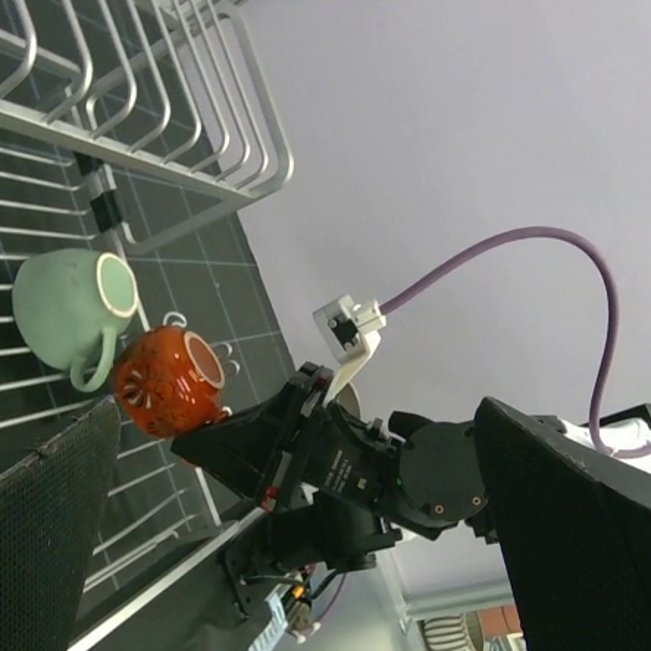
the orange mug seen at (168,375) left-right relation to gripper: left
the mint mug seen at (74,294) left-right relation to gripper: left
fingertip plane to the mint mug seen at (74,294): 200 mm
